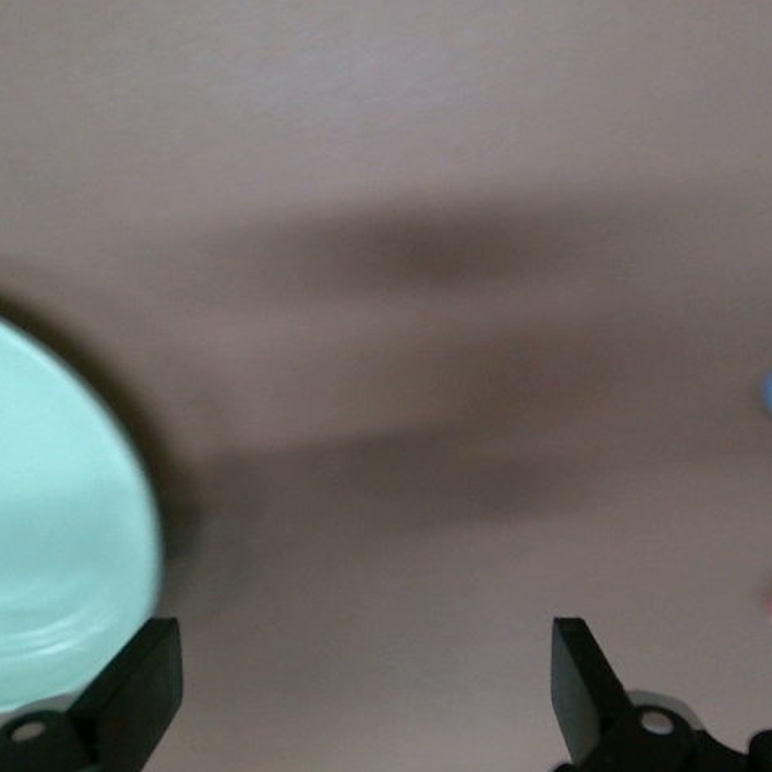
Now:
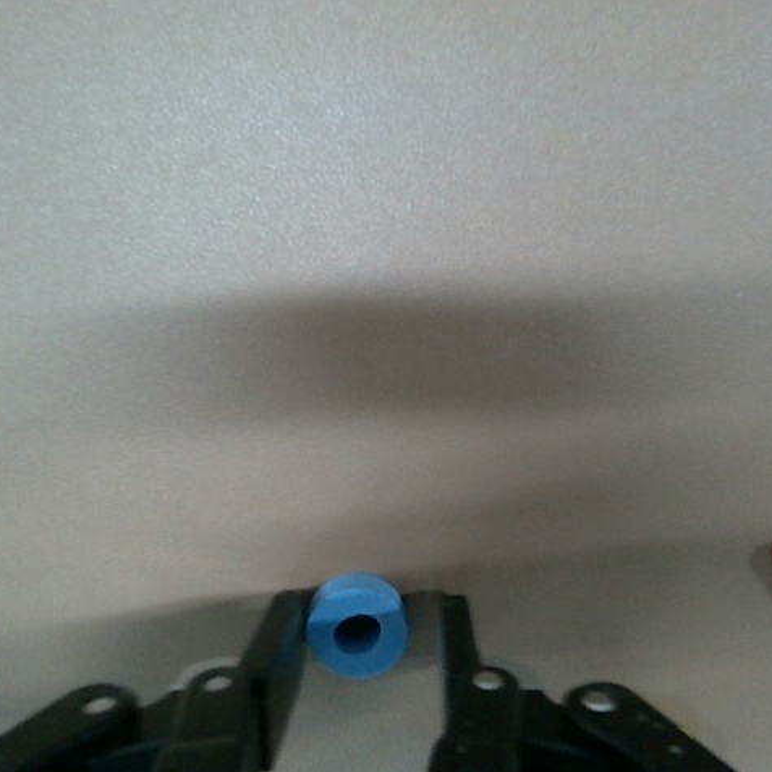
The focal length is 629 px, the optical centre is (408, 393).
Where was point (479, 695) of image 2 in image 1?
on the gripper
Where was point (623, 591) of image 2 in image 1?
out of view
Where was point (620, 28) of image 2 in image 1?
out of view
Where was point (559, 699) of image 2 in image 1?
on the gripper
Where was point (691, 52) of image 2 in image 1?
out of view
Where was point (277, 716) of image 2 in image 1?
on the gripper
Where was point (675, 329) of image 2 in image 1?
out of view
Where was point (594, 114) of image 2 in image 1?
out of view
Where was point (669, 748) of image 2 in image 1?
on the gripper
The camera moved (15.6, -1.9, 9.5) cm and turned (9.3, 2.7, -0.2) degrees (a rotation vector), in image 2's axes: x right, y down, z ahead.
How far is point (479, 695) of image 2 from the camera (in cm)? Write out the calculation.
In image 1: it moves with the camera, so can't triangulate
Depth ~ 11.3 cm
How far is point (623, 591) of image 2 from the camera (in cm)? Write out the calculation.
In image 1: out of view, so can't triangulate
Depth ~ 16.2 cm
